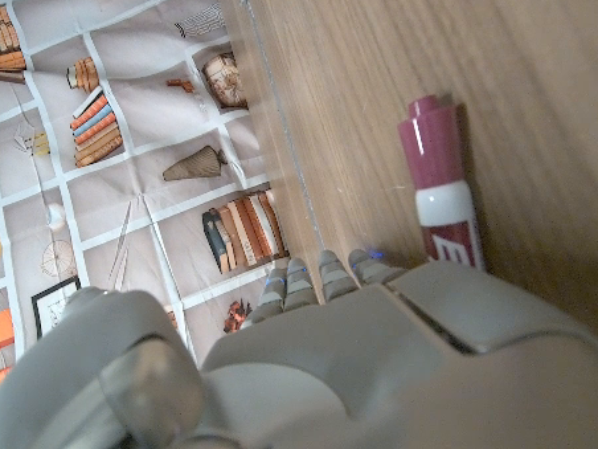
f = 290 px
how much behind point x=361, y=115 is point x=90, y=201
38 cm

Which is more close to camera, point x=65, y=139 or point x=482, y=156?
Point x=482, y=156

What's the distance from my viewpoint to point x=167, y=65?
67 cm

